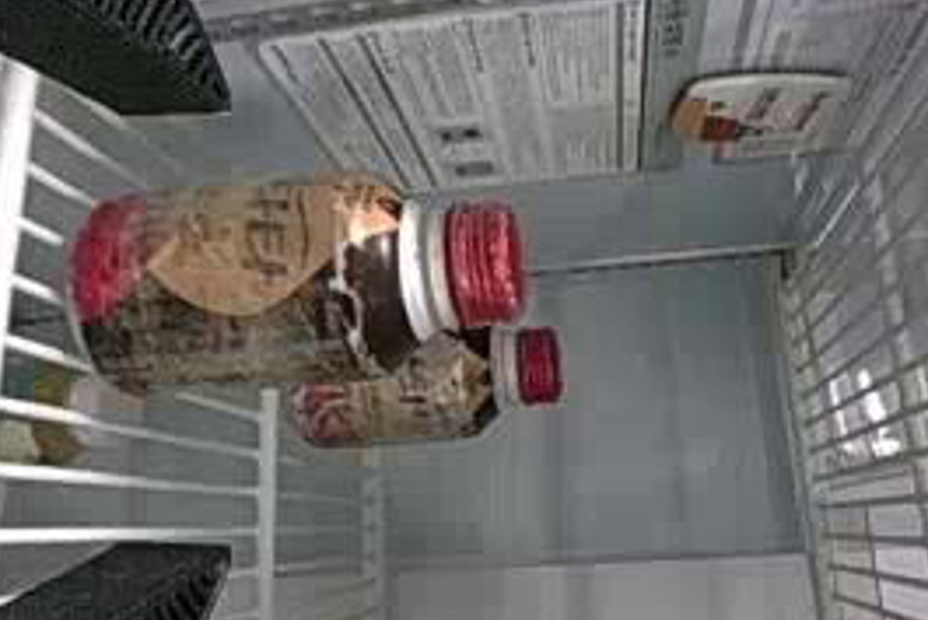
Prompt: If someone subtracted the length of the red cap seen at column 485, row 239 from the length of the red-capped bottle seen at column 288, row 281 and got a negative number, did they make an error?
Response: yes

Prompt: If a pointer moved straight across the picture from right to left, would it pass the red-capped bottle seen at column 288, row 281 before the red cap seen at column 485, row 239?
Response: no

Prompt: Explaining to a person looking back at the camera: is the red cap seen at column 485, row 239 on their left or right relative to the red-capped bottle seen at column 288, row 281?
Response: left

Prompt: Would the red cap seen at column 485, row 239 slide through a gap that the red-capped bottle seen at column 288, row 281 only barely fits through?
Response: yes

